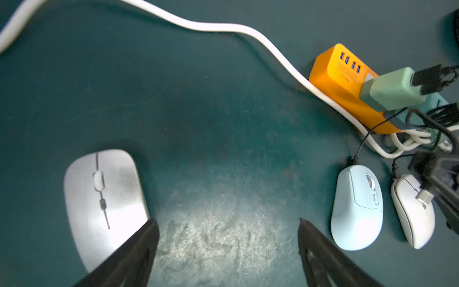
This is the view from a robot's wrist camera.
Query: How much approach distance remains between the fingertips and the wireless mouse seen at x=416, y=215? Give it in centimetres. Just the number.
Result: 10.4
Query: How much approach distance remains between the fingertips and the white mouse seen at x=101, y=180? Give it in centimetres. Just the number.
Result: 4.6
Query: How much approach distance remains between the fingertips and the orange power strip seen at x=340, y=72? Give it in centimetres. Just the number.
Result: 15.6
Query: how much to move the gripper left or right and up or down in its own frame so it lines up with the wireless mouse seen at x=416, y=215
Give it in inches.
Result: 11.3 right, then 4.6 down
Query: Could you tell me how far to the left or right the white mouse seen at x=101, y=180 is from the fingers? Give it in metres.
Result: 0.108 left
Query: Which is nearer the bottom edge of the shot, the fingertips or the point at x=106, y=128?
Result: the fingertips
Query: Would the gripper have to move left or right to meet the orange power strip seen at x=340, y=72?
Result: right
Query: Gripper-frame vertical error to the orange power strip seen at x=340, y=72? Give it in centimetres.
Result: 6.7 up
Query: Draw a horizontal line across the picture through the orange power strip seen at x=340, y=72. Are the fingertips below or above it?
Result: below
